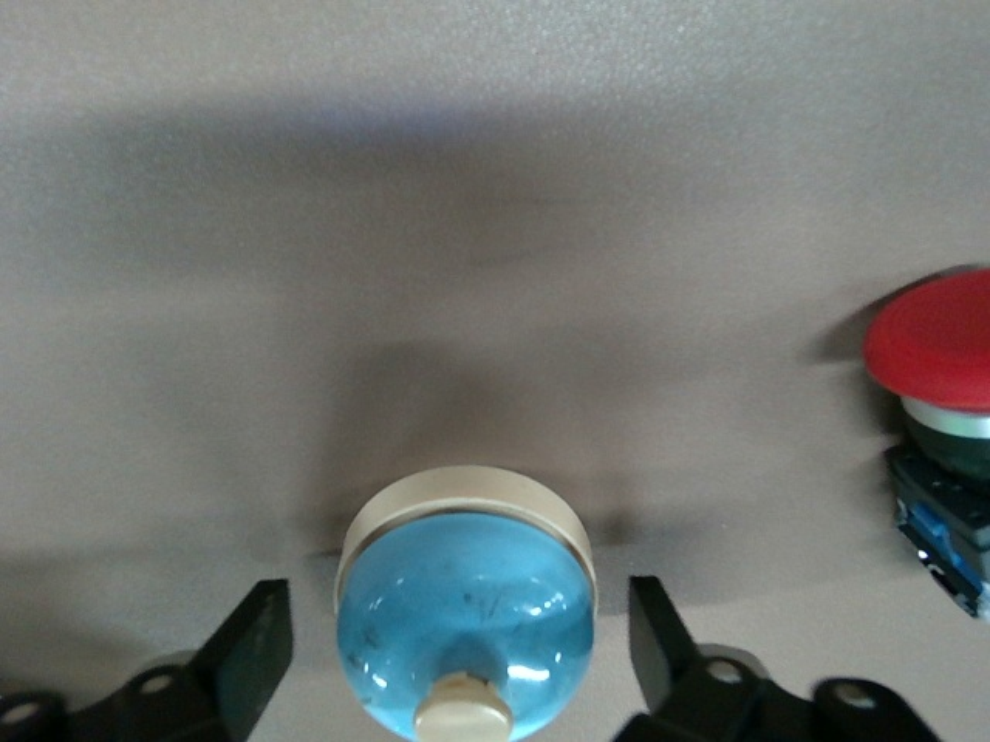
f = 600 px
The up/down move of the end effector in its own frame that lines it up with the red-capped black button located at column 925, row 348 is 70 millimetres up.
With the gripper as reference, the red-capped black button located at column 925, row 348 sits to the right.
